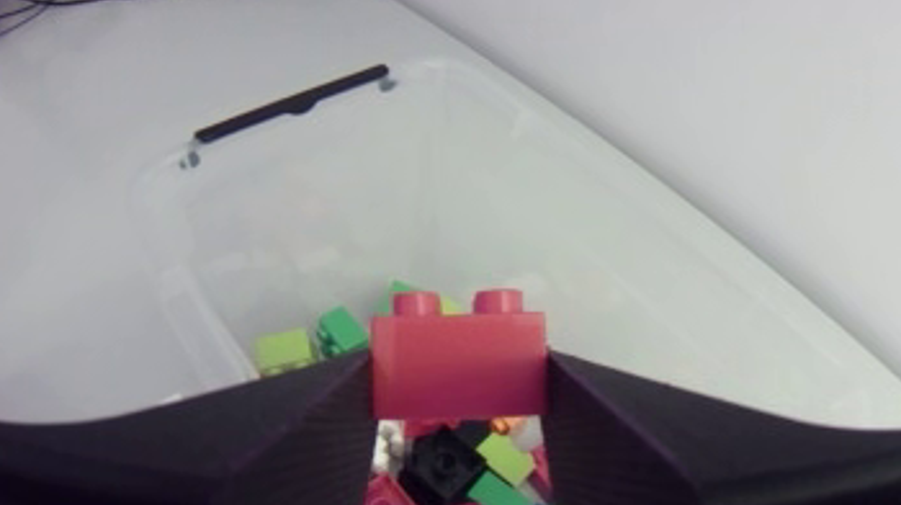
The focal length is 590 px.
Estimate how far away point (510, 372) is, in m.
0.101
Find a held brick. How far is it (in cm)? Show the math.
Location: (459, 349)
Edge pixels: (457, 313), (460, 422)
Size in the image = √((460 − 457)² + (422 − 313)²) = 109 px
Actual size ≈ 2.0 cm
Distance from the camera = focal length × actual size ÷ size in the image = 590 × 2.0 ÷ 109 = 10.8 cm
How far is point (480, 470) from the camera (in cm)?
29.4
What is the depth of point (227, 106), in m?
0.561
